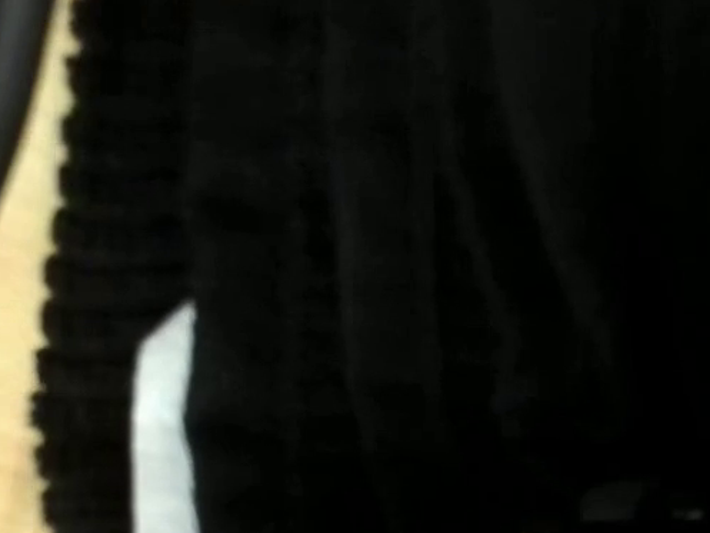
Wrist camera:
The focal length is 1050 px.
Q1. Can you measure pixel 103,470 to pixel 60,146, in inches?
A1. 1.8 in

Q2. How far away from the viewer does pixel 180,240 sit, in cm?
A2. 15.0 cm

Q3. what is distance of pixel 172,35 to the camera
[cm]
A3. 14.8 cm

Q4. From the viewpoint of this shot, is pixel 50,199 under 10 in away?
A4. Yep

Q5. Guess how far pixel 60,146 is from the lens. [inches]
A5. 5.9 in

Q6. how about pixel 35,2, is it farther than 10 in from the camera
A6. Nope

